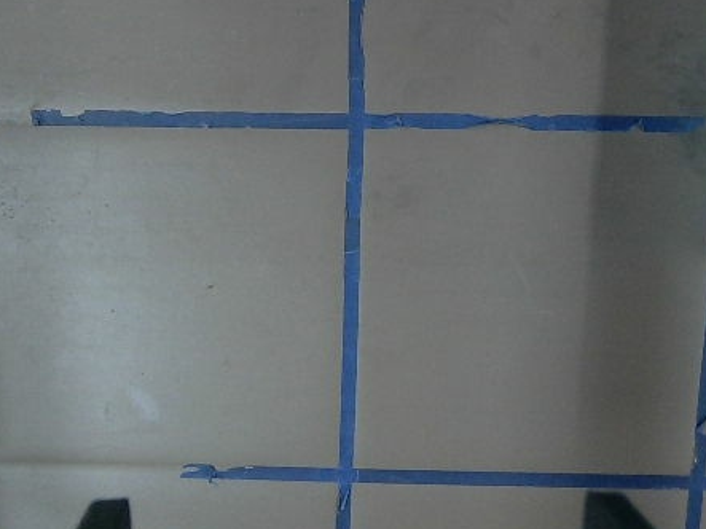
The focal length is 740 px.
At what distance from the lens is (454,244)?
48.6 centimetres

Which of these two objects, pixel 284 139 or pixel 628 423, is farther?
pixel 628 423

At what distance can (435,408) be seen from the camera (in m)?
0.506

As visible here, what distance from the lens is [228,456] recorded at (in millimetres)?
507

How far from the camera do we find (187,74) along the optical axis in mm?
460

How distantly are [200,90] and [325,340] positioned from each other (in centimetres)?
18.3

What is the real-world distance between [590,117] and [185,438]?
341mm

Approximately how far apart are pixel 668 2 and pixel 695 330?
0.212 m

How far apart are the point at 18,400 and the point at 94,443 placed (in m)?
0.060

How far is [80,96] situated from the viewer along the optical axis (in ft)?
1.507

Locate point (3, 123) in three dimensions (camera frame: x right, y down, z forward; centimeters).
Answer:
(-22.6, -9.1, 46.1)

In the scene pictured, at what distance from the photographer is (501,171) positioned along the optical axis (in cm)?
47.9

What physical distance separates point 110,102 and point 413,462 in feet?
1.029

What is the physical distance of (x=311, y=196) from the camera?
0.477m

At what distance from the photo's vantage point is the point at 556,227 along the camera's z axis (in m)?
0.486

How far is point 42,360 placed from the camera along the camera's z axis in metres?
0.490

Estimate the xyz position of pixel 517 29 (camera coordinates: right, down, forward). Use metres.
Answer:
(0.102, -0.147, 0.463)

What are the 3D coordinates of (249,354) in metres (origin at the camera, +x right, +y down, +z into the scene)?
(-0.070, 0.061, 0.494)

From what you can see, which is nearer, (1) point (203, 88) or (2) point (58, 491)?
(1) point (203, 88)

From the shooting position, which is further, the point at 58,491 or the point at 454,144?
the point at 58,491

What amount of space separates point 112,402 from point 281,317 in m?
0.130
